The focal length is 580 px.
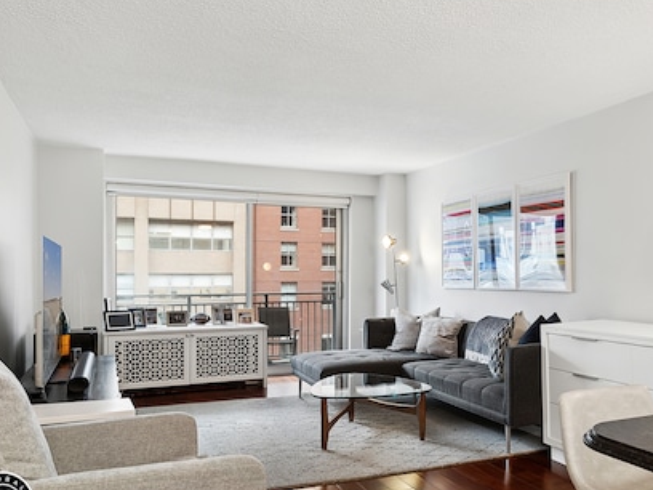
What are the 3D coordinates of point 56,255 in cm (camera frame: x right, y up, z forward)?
(-183, -8, 425)

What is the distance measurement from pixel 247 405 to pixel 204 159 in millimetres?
2701

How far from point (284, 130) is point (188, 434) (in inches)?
129

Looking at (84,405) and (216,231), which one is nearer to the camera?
(84,405)

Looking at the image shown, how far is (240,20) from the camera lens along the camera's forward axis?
9.63 ft

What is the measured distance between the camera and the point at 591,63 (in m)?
3.29

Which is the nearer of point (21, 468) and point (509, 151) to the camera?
point (21, 468)

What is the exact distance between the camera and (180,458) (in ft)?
7.63

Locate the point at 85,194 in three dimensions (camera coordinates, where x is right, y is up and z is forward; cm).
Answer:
(-234, 49, 606)

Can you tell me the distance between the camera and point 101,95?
4278mm

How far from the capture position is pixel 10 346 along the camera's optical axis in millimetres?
4044

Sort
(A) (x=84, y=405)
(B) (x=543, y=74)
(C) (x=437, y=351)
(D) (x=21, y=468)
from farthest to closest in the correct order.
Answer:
1. (C) (x=437, y=351)
2. (B) (x=543, y=74)
3. (A) (x=84, y=405)
4. (D) (x=21, y=468)

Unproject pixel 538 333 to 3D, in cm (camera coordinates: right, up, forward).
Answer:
(152, -64, 402)

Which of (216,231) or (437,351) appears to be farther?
(216,231)

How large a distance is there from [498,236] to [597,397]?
3801 millimetres

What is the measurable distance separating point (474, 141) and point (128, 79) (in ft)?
9.90

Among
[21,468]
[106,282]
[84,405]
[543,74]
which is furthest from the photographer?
[106,282]

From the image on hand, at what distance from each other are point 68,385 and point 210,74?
1.98 metres

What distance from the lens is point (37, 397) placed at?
10.1ft

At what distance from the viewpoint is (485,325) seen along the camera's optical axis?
16.7 feet

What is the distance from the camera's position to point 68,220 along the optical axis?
6009 mm

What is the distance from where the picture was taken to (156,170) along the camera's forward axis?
6517mm

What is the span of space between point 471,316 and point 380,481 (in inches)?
111
